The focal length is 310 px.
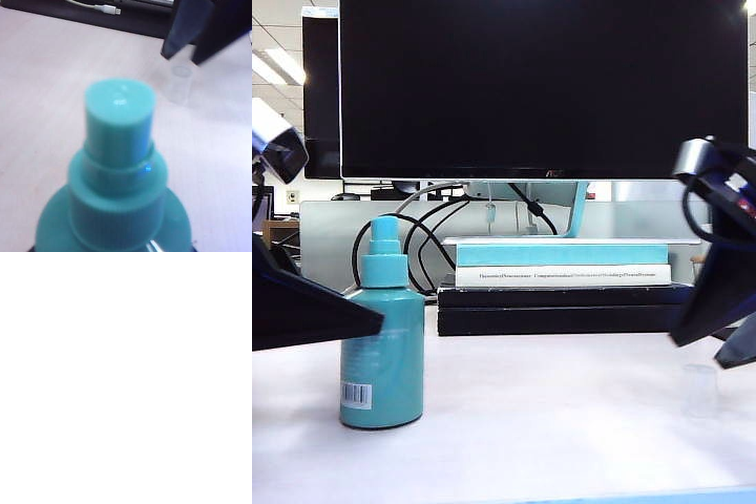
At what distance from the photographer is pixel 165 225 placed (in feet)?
0.29

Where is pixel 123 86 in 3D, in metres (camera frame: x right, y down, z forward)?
(-0.001, -0.009, 0.071)

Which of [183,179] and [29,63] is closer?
[183,179]

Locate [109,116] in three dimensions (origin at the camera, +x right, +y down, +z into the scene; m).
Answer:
(-0.003, -0.002, 0.064)

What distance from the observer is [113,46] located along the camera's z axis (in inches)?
13.14

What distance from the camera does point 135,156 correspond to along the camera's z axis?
6.9 centimetres

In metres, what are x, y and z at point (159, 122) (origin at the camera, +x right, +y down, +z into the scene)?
(0.026, -0.003, 0.238)

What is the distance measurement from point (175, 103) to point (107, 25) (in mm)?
160

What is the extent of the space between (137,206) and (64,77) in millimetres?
224

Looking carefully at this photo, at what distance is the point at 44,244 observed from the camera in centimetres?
8.4

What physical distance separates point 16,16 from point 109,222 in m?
0.36

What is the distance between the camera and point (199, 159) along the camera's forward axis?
209 mm

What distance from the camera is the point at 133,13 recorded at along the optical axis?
0.40 meters

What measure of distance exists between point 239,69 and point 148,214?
10.68 inches

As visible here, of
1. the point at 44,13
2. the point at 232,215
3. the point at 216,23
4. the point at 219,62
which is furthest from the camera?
the point at 44,13

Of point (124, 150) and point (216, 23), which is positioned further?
point (216, 23)

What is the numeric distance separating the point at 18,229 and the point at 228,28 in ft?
0.60

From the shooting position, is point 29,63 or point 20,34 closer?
point 29,63

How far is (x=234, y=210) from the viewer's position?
17.8 cm

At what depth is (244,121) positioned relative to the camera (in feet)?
0.81

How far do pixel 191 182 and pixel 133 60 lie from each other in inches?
6.33

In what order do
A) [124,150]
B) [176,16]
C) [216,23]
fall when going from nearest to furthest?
[124,150] → [216,23] → [176,16]

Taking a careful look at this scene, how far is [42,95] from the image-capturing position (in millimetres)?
257
